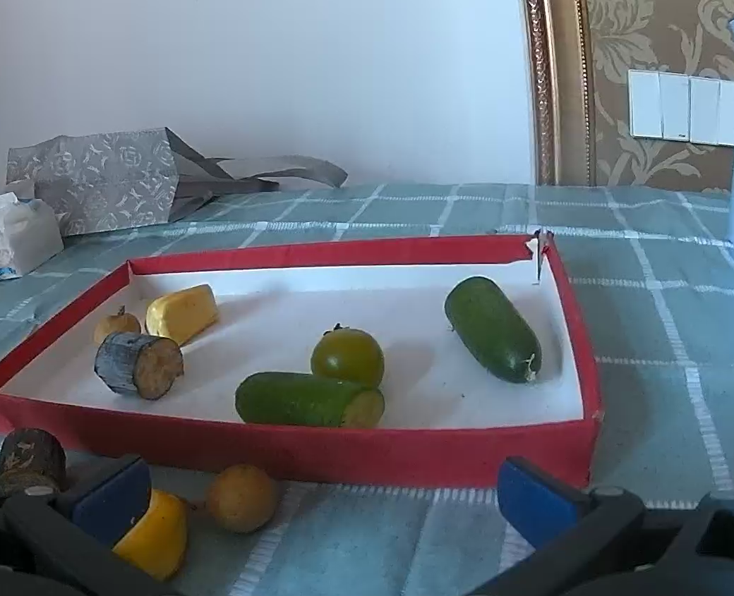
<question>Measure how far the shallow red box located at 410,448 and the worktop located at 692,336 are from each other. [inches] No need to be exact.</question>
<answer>8 inches</answer>
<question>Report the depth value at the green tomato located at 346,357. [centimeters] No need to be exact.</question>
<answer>24 centimeters</answer>
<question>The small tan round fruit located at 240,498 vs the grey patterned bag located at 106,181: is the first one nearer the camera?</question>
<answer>yes</answer>
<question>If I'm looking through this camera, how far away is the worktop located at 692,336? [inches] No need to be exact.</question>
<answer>11 inches</answer>
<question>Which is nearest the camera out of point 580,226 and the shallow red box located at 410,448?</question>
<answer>the shallow red box located at 410,448</answer>
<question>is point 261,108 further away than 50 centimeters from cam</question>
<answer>yes</answer>
